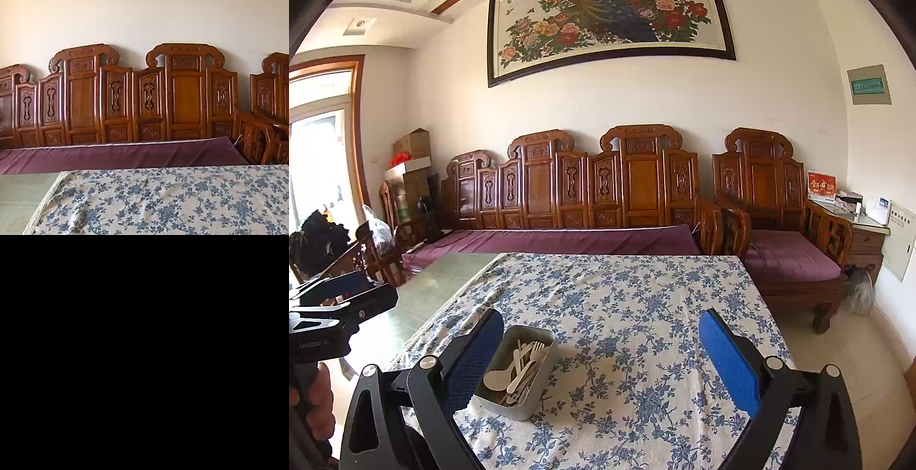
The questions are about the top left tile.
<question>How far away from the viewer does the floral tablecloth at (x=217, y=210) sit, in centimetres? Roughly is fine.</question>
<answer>I'd say 61cm.</answer>
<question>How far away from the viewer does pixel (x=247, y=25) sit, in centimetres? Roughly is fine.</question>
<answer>I'd say 145cm.</answer>
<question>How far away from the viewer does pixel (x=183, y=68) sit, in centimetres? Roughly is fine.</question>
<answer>I'd say 151cm.</answer>
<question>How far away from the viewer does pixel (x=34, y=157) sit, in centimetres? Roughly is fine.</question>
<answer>I'd say 139cm.</answer>
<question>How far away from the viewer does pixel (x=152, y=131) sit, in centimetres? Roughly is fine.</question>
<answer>I'd say 153cm.</answer>
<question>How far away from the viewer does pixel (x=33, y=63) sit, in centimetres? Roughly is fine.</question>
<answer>I'd say 162cm.</answer>
